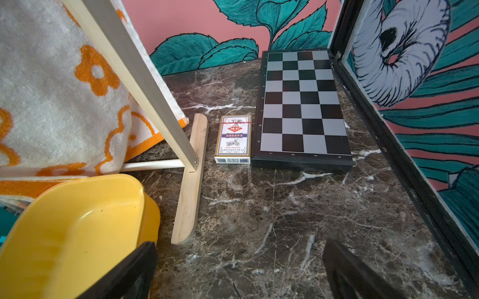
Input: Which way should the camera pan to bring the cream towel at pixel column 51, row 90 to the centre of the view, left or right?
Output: left
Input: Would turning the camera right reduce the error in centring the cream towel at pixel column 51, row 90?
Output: no
